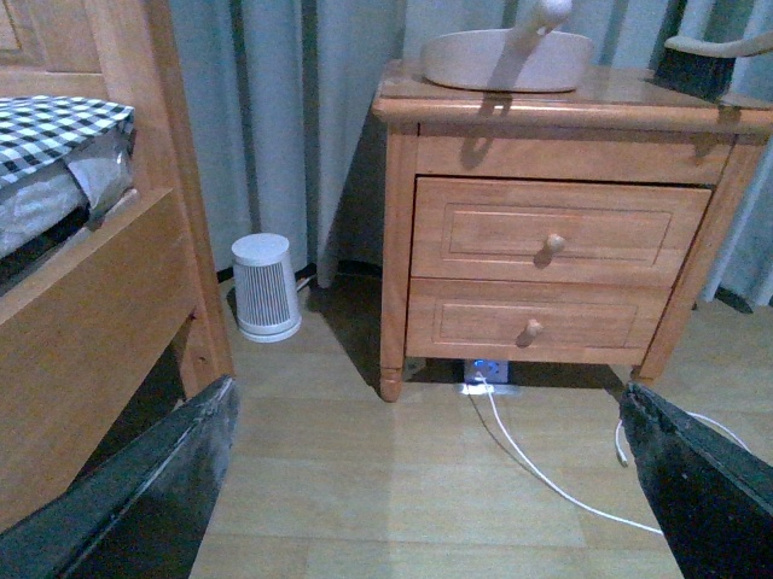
[request] The small white ribbed appliance, length end to end?
[1] 5.3 cm [2] 10.6 cm [3] 21.2 cm
[reply] [3] 21.2 cm
[request] How broad is the small white ribbed appliance?
[1] 10.9 cm [2] 5.9 cm
[reply] [1] 10.9 cm
[request] What is the distance between the camera and the round wooden knob at 553,244?
[1] 206.4 cm [2] 65.6 cm [3] 116.4 cm [4] 365.9 cm
[reply] [2] 65.6 cm
